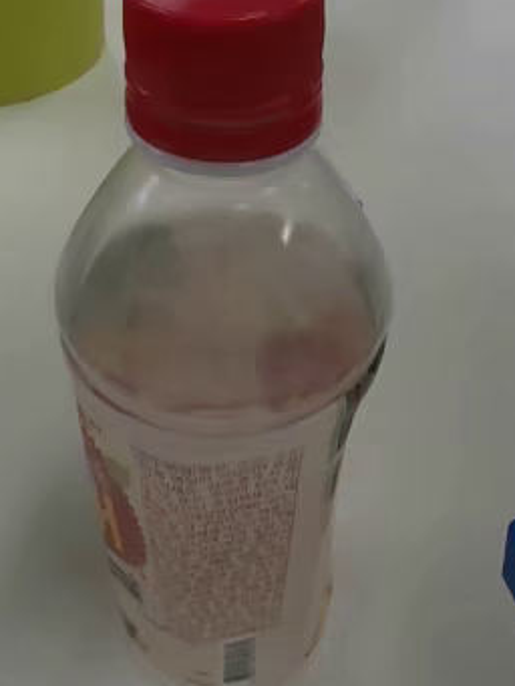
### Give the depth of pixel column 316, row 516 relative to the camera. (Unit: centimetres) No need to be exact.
~18 cm.

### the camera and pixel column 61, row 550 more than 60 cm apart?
No.

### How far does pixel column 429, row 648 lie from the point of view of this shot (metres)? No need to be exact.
~0.26 m.

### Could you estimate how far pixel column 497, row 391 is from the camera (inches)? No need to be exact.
~13 in.

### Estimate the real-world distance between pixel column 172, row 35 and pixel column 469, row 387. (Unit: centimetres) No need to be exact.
~25 cm.

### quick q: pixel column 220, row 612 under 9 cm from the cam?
No.

